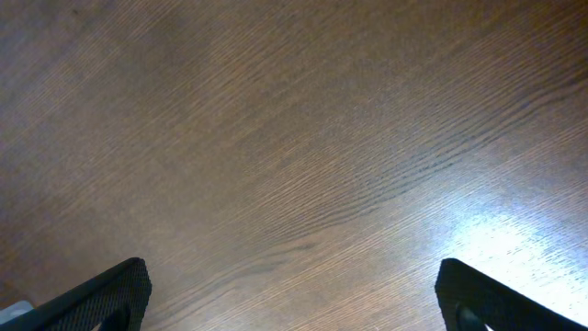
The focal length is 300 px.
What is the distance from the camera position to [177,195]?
0.321 m

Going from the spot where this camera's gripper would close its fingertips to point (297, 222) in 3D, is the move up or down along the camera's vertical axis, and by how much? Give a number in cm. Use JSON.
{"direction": "down", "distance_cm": 2.6}

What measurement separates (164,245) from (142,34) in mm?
225

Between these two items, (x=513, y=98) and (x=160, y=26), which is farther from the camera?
(x=160, y=26)

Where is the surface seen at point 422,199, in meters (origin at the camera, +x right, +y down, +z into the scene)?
(0.128, 0.035, 0.291)

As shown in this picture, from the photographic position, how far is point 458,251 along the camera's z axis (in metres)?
0.295

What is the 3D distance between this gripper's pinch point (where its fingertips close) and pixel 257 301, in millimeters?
266

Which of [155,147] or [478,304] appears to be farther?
[155,147]

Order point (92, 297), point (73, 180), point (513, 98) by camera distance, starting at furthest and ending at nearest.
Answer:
point (73, 180) > point (513, 98) > point (92, 297)

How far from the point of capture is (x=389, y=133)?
11.21 inches

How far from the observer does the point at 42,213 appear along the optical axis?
345mm

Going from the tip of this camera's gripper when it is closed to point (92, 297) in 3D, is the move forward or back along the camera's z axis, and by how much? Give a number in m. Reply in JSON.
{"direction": "back", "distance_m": 0.026}

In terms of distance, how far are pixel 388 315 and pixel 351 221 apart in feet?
0.367

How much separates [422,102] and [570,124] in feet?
0.428

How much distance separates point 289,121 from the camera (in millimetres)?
294

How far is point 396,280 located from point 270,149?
18.8 cm

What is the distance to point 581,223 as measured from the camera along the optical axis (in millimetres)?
277

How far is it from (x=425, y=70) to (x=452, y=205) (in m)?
0.131

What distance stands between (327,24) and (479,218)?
0.235 m

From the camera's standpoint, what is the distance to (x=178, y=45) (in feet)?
0.968

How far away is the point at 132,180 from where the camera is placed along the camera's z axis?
325mm

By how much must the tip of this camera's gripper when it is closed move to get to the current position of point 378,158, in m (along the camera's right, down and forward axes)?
(0.085, -0.040, 0.195)

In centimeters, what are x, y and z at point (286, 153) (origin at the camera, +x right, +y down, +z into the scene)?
(-0.5, -1.1, 30.0)

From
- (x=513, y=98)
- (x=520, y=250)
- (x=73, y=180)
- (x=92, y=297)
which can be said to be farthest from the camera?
(x=73, y=180)

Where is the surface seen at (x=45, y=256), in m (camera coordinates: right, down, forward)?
(-0.295, 0.111, 0.355)

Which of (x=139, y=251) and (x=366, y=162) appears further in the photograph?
(x=139, y=251)

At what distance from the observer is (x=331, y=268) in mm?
314
